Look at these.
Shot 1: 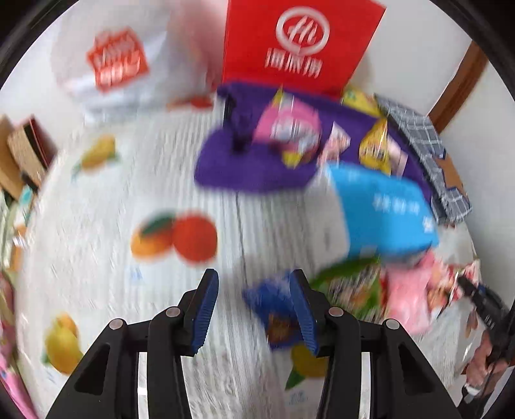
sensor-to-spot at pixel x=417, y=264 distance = 160 mm
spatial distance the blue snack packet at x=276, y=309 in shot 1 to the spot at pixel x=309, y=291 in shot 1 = 59 mm
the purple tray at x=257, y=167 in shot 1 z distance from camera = 177 mm
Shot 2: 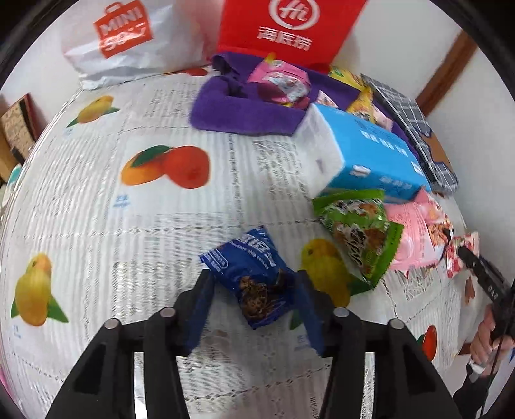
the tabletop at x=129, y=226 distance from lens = 127 mm
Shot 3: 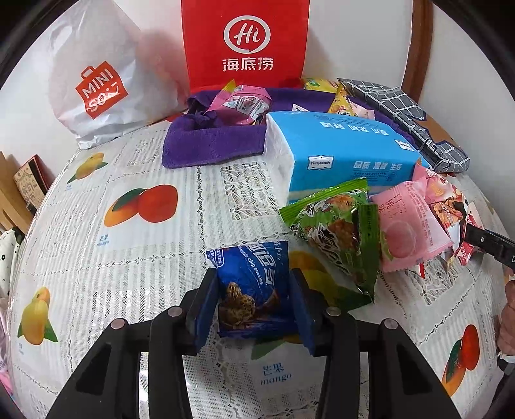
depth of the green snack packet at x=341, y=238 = 94 mm
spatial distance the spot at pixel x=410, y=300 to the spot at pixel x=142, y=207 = 241 mm
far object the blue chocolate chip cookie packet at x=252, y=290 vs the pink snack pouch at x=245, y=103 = The pink snack pouch
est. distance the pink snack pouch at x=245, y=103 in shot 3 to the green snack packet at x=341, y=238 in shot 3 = 181 mm
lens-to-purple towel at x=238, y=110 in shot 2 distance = 172 mm
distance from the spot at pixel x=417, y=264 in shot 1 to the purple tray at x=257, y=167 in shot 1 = 203 mm
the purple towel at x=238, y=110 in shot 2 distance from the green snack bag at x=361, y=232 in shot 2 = 156 mm
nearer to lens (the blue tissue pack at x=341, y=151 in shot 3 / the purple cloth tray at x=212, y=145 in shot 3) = The blue tissue pack
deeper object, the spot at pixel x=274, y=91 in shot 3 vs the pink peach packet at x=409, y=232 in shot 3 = The spot at pixel x=274, y=91 in shot 3
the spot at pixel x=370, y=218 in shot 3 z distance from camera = 81 mm
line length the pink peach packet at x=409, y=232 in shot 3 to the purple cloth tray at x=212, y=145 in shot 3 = 190 mm
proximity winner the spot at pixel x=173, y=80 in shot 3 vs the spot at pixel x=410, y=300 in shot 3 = The spot at pixel x=410, y=300 in shot 3
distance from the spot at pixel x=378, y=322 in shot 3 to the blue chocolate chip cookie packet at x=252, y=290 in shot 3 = 86 mm
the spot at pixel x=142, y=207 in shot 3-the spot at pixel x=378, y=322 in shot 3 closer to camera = The spot at pixel x=378, y=322 in shot 3
